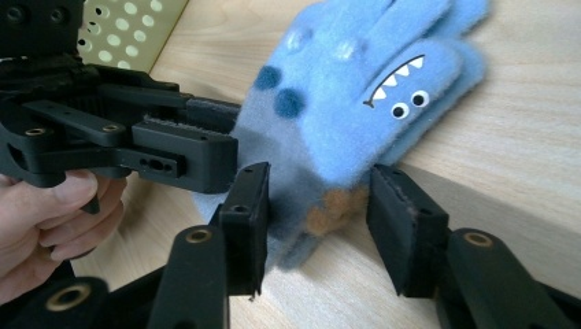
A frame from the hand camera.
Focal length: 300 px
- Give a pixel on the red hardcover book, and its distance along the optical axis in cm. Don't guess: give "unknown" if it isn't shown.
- unknown
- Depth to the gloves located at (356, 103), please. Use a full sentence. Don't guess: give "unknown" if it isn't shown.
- The gloves located at (356, 103) sits 11.1 cm from the camera.
